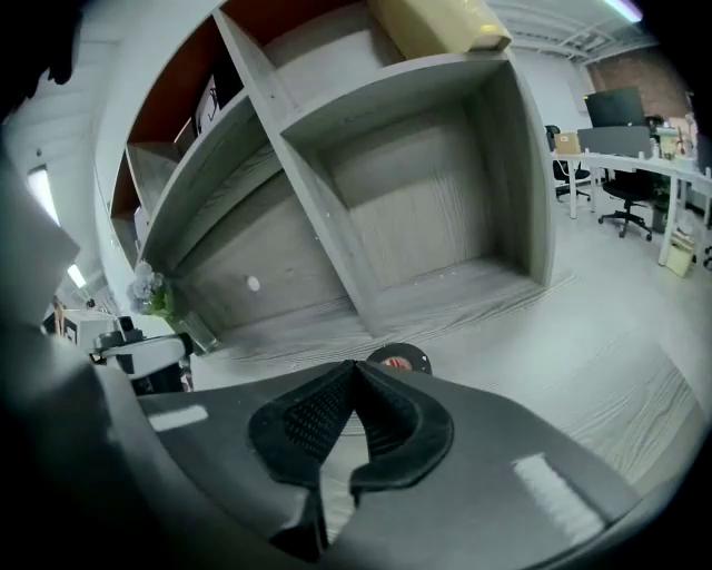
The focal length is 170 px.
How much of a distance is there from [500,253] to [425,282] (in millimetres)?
151

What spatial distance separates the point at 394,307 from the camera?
0.883 feet

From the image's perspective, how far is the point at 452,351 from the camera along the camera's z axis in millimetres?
161

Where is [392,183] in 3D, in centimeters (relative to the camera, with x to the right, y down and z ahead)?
(5.8, -15.3, 24.8)

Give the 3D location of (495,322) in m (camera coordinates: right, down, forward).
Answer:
(0.164, 0.052, 0.161)

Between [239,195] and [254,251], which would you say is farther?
[254,251]

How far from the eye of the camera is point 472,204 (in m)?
0.238

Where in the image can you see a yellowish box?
(439,23)

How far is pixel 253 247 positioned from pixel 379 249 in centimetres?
28.0

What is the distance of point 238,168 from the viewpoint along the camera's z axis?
23.7 centimetres

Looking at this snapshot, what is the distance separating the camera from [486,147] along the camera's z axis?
6.83 inches

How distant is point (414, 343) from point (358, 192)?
0.243m

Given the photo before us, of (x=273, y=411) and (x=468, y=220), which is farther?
(x=468, y=220)

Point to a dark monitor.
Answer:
(616, 107)

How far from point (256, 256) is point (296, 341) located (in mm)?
214

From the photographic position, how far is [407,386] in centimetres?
6.7

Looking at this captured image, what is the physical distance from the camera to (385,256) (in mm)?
308

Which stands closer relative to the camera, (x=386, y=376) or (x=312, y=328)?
(x=386, y=376)

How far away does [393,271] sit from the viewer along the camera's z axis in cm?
31.9

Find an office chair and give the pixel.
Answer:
(632, 188)
